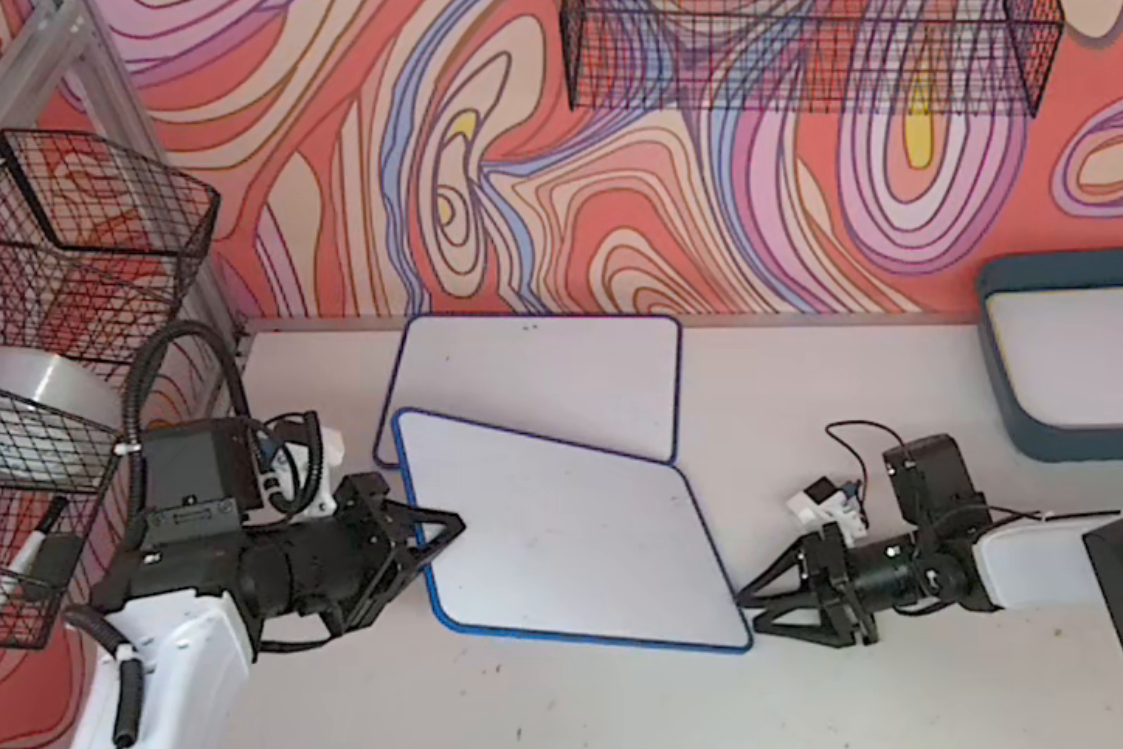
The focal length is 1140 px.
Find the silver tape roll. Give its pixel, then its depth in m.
(51, 416), 0.707 m
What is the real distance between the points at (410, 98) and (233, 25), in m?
0.16
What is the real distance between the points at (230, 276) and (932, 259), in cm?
75.1
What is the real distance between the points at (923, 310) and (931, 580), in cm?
46.4
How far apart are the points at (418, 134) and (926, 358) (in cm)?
56.7
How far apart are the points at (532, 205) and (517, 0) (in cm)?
22.2
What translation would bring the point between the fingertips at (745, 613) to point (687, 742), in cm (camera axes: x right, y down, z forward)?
-4.8, 9.9, -4.3
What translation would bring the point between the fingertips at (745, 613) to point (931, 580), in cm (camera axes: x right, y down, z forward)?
14.0, -4.1, -10.3
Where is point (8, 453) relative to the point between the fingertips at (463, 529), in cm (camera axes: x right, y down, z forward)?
-27.6, -5.7, -9.0
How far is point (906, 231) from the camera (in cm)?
118.5
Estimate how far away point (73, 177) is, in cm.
96.0
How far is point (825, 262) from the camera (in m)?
1.22
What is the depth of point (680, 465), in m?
1.10
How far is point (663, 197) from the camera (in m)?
1.15
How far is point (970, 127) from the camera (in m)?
1.10
